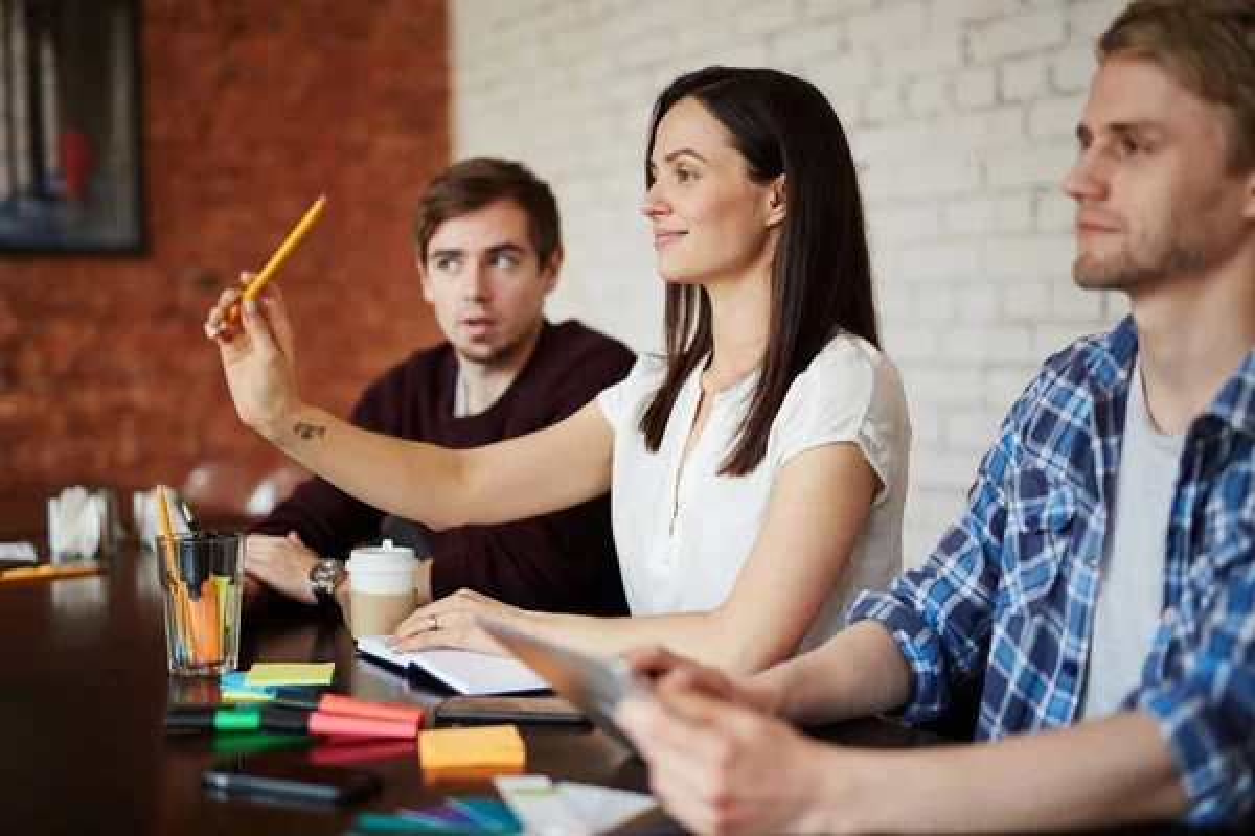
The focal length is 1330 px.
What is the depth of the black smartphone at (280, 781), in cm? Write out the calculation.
Edges: (203, 771), (382, 787)
Actual span parallel to the image plane ≈ 13.9 cm
Span in pixels = √((382 - 203)² + (787 - 771)²) = 180 px
Depth = focal length · actual span / span in pixels = 1330 · 13.9 / 180 = 102.7 cm
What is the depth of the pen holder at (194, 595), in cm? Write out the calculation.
Edges: (198, 532), (198, 676)
Actual span parallel to the image plane ≈ 15.5 cm
Span in pixels = 676 - 532 = 144 px
Depth = focal length · actual span / span in pixels = 1330 · 15.5 / 144 = 143.2 cm
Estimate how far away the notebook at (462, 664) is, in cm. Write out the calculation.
Edges: (359, 654), (549, 686)
Actual span parallel to the image plane ≈ 19.8 cm
Span in pixels = √((549 - 359)² + (686 - 654)²) = 193 px
Depth = focal length · actual span / span in pixels = 1330 · 19.8 / 193 = 136.4 cm
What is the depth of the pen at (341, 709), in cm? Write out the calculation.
Edges: (275, 694), (425, 718)
Actual span parallel to the image plane ≈ 13.6 cm
Span in pixels = √((425 - 275)² + (718 - 694)²) = 152 px
Depth = focal length · actual span / span in pixels = 1330 · 13.6 / 152 = 119.0 cm
